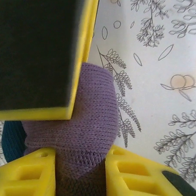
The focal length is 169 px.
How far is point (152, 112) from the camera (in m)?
0.109
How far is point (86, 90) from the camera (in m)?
0.086
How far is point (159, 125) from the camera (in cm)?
10.6
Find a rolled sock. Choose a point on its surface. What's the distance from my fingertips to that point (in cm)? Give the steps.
Where the fingertips would meet: pixel (79, 154), depth ~ 9.4 cm
Rolled sock: pixel (86, 118), depth ~ 8.1 cm
Ahead = object depth - fingertip depth = 8.1 - 9.4 = -1.3 cm
Right of the fingertips ~ 0.3 cm
Down from the fingertips ~ -2.2 cm
Total distance = sqrt(ahead**2 + right**2 + down**2) = sqrt((-1.3)**2 + 0.3**2 + (-2.2)**2) = 2.6 cm
